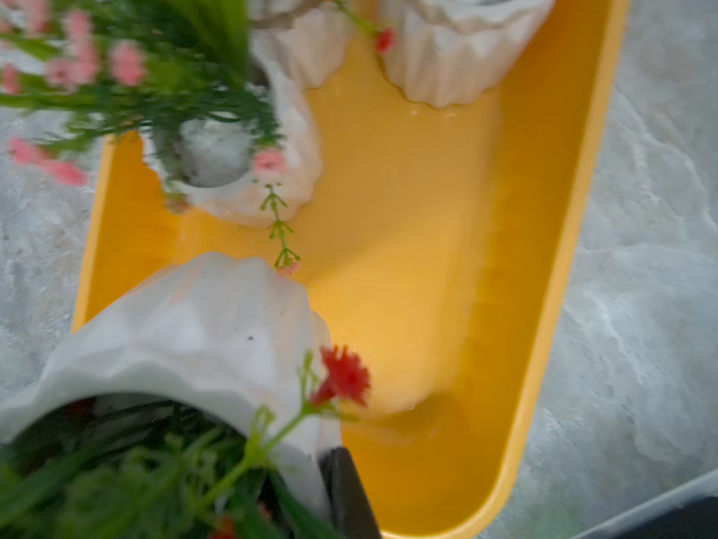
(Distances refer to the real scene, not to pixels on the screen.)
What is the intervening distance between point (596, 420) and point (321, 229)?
23.6 centimetres

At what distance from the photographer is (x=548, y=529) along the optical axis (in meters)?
0.273

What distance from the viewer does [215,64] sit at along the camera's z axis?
14.2cm

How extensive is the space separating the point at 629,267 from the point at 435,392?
0.158 meters

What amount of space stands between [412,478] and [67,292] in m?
0.319

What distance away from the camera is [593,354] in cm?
27.2

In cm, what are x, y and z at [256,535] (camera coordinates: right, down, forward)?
(-1.8, 4.4, 6.2)

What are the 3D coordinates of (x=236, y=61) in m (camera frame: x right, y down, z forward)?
(-0.053, -0.083, 0.147)

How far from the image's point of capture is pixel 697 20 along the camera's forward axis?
272 mm

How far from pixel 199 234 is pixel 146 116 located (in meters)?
0.164

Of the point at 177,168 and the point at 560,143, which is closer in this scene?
the point at 177,168

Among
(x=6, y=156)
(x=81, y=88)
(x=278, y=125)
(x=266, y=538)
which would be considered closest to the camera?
(x=266, y=538)

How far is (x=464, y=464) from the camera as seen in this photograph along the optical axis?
0.770ft

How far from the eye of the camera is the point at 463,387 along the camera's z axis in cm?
26.7

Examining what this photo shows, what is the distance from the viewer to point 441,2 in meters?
0.193

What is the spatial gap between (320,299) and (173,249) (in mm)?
121

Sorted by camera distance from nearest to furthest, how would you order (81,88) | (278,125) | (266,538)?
(266,538), (81,88), (278,125)

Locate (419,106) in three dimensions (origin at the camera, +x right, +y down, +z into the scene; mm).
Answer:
(45, -117, 278)

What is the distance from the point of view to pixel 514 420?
0.206 metres

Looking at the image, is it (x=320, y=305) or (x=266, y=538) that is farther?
(x=320, y=305)

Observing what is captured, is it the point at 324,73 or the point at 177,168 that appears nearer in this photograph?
the point at 177,168

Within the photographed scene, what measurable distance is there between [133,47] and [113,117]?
0.024 metres

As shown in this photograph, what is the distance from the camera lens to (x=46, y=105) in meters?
0.111
